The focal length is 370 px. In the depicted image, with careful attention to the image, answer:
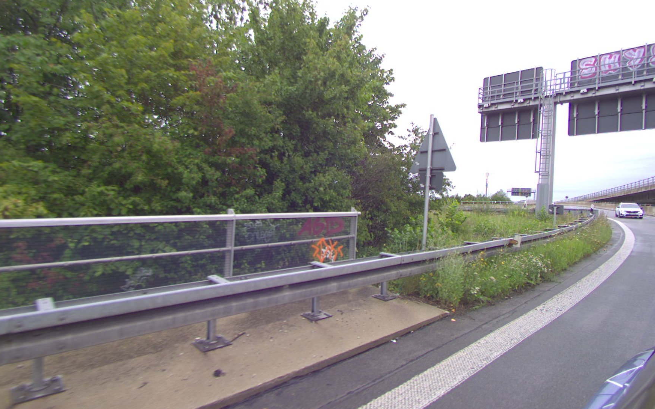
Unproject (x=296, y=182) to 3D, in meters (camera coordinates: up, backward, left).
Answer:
(0.38, -6.70, 0.56)

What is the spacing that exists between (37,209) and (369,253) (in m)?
5.92

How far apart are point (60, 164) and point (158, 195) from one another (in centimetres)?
131

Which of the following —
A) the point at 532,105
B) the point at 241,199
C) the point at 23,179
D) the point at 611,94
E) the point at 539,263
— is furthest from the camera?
the point at 532,105

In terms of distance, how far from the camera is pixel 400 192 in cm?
884

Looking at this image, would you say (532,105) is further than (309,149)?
Yes

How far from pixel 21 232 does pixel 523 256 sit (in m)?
8.19

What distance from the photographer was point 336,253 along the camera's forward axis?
773 cm

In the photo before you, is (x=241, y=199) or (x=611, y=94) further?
(x=611, y=94)

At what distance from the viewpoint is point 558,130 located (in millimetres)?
21933

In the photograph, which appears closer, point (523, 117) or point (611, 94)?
point (611, 94)

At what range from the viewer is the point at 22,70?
4.63m

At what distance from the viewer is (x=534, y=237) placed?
8187 mm

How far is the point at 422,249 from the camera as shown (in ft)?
22.8

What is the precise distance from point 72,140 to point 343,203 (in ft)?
14.8

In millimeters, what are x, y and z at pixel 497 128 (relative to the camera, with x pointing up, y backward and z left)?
(4899, -24939, -11285)

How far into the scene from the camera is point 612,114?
20.5 metres

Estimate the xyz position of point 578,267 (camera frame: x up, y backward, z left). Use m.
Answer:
(-1.44, -9.16, -6.03)

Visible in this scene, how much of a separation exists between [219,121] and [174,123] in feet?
2.06

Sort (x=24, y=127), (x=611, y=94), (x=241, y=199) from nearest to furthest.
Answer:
1. (x=24, y=127)
2. (x=241, y=199)
3. (x=611, y=94)

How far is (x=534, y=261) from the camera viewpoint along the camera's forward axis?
6951mm

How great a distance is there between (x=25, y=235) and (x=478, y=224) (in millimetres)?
11661

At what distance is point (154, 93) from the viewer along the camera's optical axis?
5.21 m
